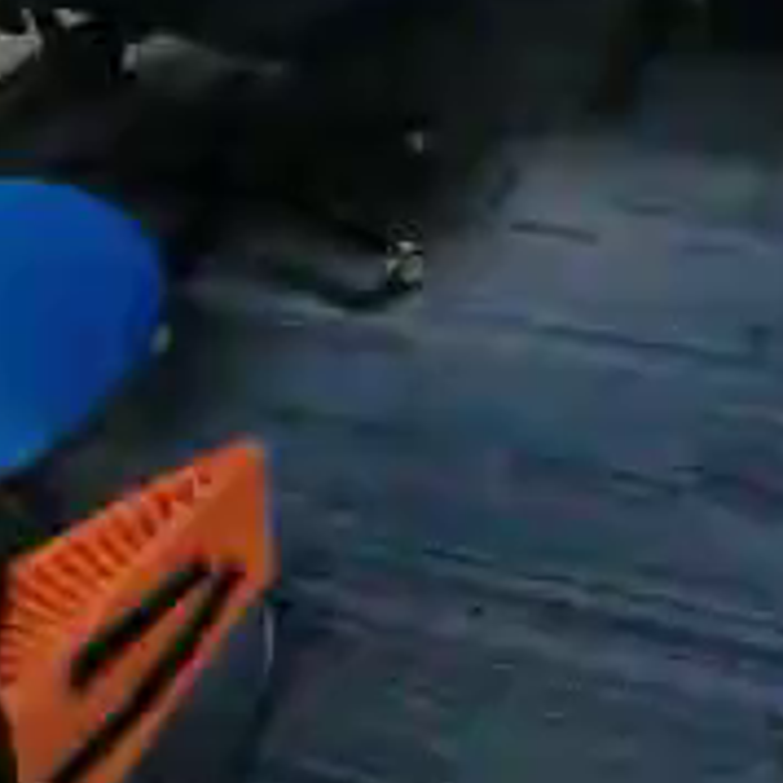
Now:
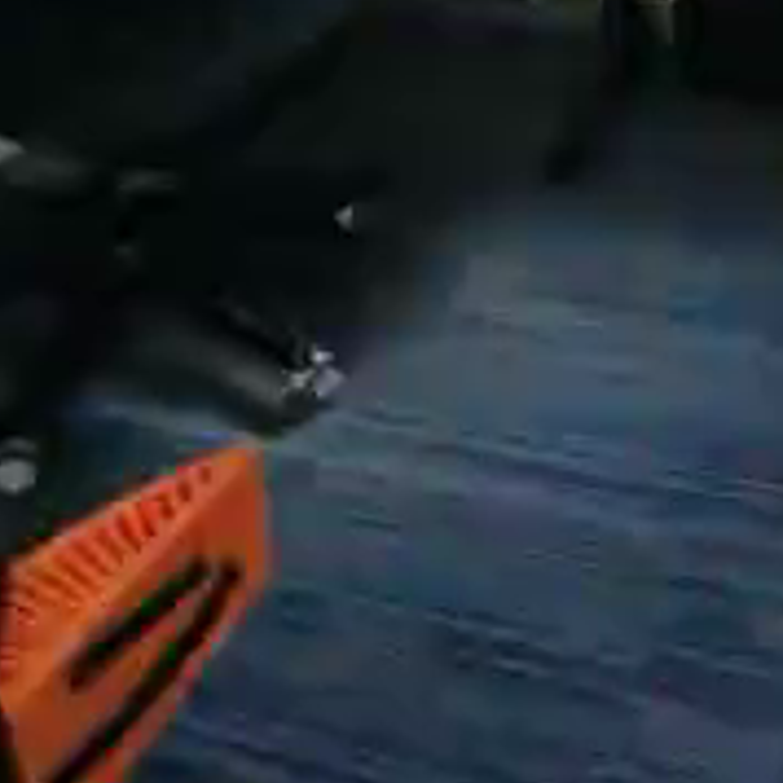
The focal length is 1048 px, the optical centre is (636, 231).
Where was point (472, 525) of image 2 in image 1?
[544, 377]
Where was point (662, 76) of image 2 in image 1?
[692, 30]
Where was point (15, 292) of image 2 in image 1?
[130, 200]
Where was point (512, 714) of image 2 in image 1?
[587, 512]
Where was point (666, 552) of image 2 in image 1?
[710, 397]
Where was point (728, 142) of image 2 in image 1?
[751, 83]
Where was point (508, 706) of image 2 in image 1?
[583, 506]
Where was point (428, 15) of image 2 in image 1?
out of view
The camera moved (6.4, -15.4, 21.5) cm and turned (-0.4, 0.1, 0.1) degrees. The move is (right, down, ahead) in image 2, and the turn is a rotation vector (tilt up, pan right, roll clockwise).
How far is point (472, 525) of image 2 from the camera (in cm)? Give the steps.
Match in image 1: (544, 377)
Lens distortion: small
With the camera's turn undone = (544, 377) rotated by (0.4, -0.1, -0.1) degrees = (542, 370)
Parallax in y = 370 - 525 = -155 px
Pixels from centre = 370 - 231 = 139 px
Depth = (focal length * move down - pixels from centre * move ahead) / parallax = (1048 * (-15.4) - 139 * 21.5) / (-155) = (-16139.2 - 2988.5) / (-155) = -19127.7 / (-155) = 123.4 cm
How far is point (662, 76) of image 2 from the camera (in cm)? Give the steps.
Match in image 1: (692, 30)
Lens distortion: small
With the camera's turn undone = (692, 30) rotated by (0.4, -0.1, -0.1) degrees = (690, 22)
Parallax in y = 22 - 76 = -54 px
Pixels from centre = 22 - 231 = -209 px
Depth = (focal length * move down - pixels from centre * move ahead) / parallax = (1048 * (-15.4) - (-209) * 21.5) / (-54) = (-16139.2 - (-4493.5)) / (-54) = -11645.7 / (-54) = 215.7 cm
